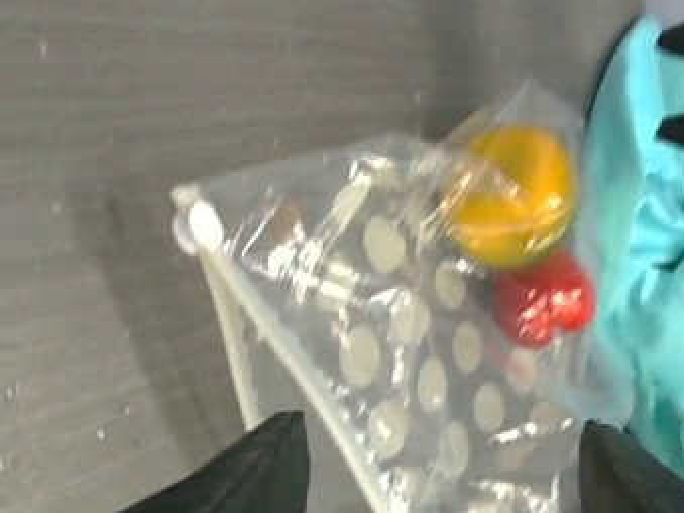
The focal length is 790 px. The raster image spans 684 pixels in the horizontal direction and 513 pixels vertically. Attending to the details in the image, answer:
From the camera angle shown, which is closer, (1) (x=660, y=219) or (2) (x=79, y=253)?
(2) (x=79, y=253)

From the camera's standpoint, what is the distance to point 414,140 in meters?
0.433

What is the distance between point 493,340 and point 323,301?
0.458 feet

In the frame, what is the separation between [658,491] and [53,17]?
0.864ft

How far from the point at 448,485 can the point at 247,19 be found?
0.252 m

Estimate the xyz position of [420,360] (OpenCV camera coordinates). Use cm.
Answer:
(4.2, 5.5, 41.5)

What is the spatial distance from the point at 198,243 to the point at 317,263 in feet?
0.325

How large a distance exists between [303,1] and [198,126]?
9.3 centimetres

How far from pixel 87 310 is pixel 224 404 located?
6.9 centimetres

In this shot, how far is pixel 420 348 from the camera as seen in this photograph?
1.365 feet

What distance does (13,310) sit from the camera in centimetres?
26.8

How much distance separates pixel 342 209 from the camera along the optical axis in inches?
15.14

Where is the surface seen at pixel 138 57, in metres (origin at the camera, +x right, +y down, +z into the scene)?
(-0.074, -0.073, 0.315)

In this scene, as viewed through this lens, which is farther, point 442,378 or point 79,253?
point 442,378

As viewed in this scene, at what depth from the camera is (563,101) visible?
0.575 m

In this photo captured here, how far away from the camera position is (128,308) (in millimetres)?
298

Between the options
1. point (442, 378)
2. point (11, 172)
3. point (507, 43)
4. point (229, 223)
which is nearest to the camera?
point (11, 172)

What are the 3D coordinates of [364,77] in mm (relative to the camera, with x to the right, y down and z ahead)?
(13, -89, 409)

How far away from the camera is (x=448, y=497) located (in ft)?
1.359

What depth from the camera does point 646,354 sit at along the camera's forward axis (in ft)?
1.914

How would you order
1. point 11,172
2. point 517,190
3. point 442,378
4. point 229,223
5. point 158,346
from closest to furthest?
point 11,172 → point 158,346 → point 229,223 → point 517,190 → point 442,378

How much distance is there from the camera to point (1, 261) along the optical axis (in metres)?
0.268

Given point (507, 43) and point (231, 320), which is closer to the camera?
point (231, 320)
